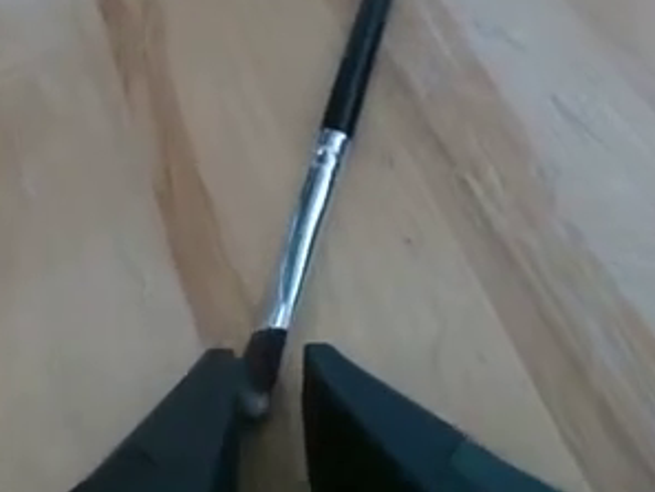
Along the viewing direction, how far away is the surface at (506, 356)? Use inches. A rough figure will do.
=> 4 in
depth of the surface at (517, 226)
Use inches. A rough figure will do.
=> 4 in
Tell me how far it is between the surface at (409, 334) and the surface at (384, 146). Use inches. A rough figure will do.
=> 1 in
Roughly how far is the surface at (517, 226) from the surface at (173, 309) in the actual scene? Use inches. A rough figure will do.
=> 2 in
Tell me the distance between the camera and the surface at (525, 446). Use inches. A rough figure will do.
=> 4 in
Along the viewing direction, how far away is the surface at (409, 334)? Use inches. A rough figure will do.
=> 4 in
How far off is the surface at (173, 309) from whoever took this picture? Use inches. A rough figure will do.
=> 4 in
